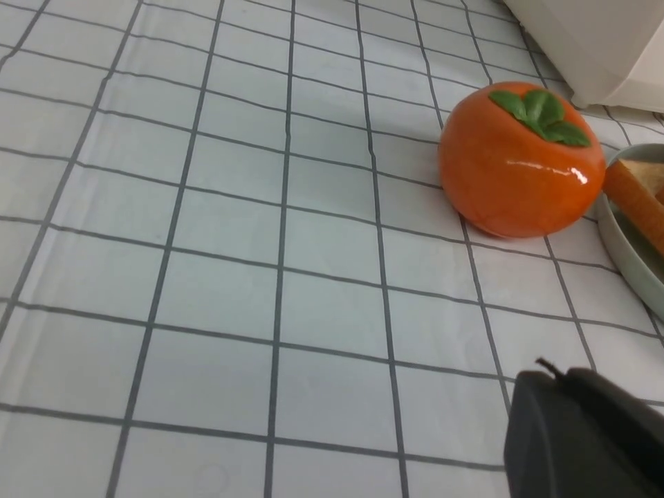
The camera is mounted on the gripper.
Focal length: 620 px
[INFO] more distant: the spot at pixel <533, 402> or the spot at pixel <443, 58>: the spot at pixel <443, 58>
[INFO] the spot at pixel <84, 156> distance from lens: 273 millimetres
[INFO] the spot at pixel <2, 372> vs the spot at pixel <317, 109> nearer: the spot at pixel <2, 372>
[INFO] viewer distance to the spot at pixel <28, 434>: 185 millimetres
